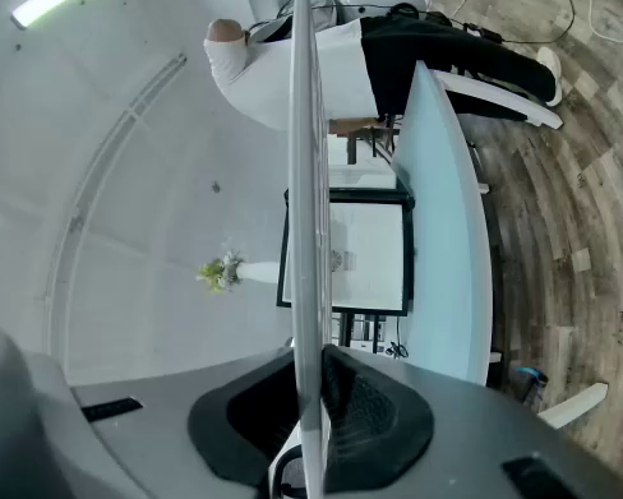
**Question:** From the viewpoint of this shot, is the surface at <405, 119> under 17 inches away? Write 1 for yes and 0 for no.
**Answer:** 0

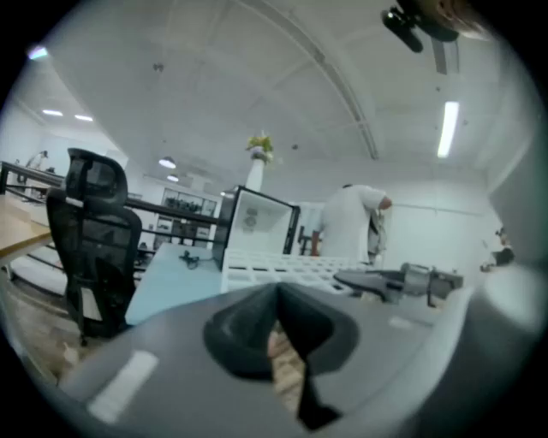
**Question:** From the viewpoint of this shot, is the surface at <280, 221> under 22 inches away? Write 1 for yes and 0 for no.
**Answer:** 0

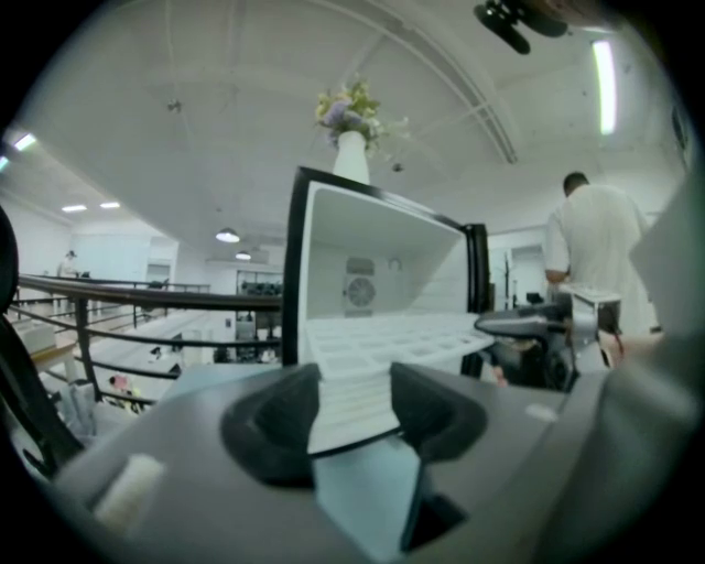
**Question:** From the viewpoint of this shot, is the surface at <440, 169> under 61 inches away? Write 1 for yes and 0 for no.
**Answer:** 0

